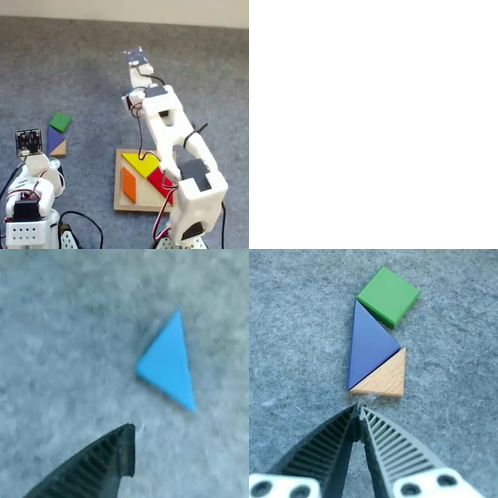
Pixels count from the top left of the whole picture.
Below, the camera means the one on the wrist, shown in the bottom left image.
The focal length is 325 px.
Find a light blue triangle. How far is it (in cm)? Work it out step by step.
Location: (169, 362)
Edge pixels: (136, 368), (187, 360)
Span in the image = √((187 − 136)² + (368 − 360)²) = 52 px
Physical span ≈ 2.7 cm
Distance from the camera = focal length × physical span / span in the image = 325 × 2.7 / 52 = 16.9 cm
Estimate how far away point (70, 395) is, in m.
0.171
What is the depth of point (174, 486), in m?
0.170
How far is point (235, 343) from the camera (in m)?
0.174
